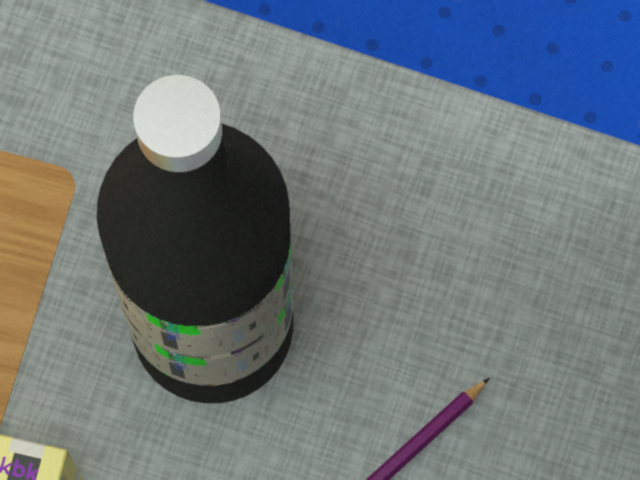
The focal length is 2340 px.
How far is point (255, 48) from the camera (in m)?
1.134
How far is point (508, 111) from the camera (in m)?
1.125
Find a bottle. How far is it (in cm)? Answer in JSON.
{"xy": [199, 246], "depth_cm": 87.9}
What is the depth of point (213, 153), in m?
0.818
